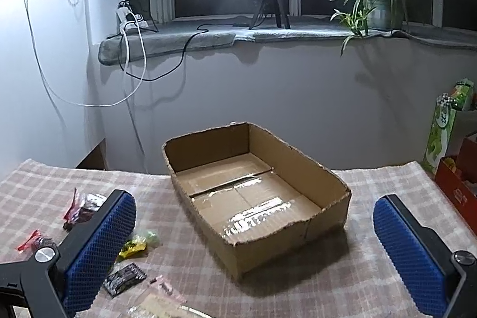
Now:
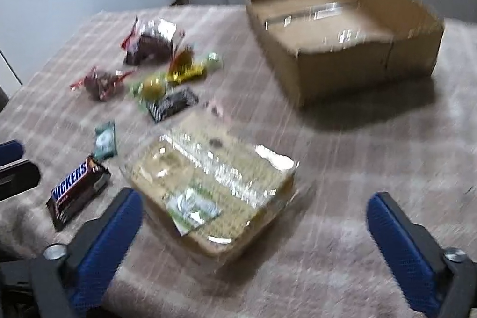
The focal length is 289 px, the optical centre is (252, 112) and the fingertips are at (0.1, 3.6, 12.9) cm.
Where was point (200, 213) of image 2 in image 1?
out of view
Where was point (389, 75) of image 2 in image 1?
[308, 240]
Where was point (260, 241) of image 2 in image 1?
out of view
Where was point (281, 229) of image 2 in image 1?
out of view
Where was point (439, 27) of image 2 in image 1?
[347, 197]
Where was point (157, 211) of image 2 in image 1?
out of view
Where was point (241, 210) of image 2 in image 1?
out of view
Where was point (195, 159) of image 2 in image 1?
out of view
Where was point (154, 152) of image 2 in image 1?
out of view
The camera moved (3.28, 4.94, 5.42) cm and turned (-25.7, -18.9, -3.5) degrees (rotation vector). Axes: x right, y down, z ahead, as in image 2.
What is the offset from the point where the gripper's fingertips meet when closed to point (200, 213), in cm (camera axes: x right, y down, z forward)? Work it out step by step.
Match in image 1: out of view, so can't triangulate
Depth: about 16.7 cm
Right of the camera: about -3.1 cm
Down from the camera: about 6.1 cm
Offset = (right, down, depth) - fingertips = (-3.1, 6.1, 16.7) - (0.1, 3.6, 12.9) = (-3.2, 2.5, 3.8) cm
Between the fingers? no
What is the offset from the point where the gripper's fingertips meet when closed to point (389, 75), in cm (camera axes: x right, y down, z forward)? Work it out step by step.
Match in image 1: (308, 240)
Lens distortion: too large to triangulate
Depth: about 24.7 cm
Right of the camera: about 12.8 cm
Down from the camera: about -3.5 cm
Offset = (right, down, depth) - fingertips = (12.8, -3.5, 24.7) - (0.1, 3.6, 12.9) = (12.7, -7.1, 11.8) cm
Between the fingers? no
